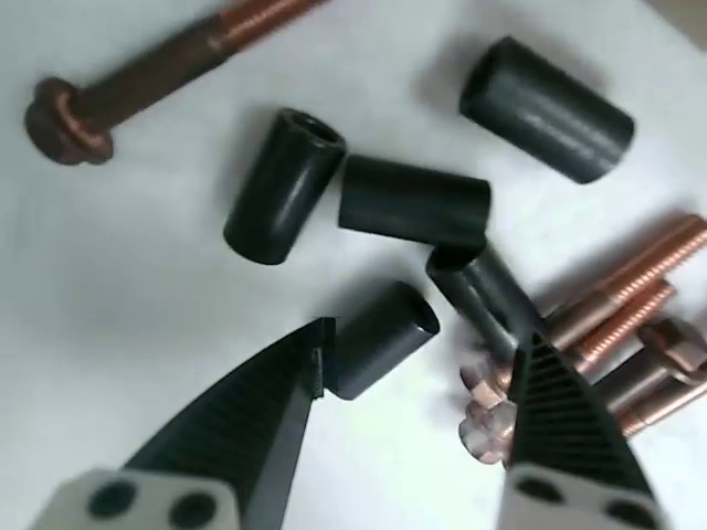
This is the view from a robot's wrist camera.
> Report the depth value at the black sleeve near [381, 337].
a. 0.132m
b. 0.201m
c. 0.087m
a
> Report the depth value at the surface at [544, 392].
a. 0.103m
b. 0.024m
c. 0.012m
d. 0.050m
a
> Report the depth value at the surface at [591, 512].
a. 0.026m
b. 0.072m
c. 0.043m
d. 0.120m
b
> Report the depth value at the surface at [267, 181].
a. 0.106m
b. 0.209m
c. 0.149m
a
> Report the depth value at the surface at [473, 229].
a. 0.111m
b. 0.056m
a
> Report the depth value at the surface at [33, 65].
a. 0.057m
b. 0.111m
b
